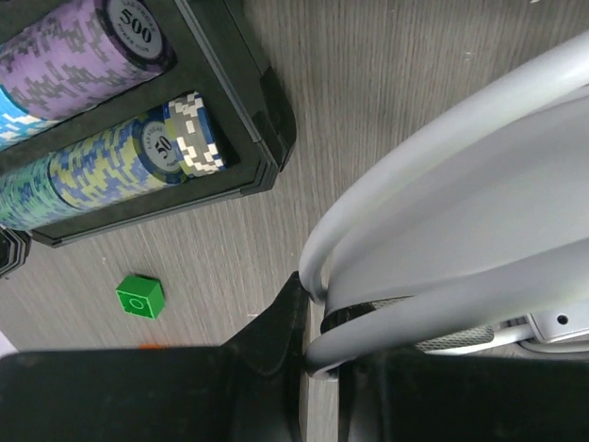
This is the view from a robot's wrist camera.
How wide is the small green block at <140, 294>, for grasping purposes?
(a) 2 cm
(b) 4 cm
b
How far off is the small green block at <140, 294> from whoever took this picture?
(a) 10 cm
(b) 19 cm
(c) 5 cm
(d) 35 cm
d
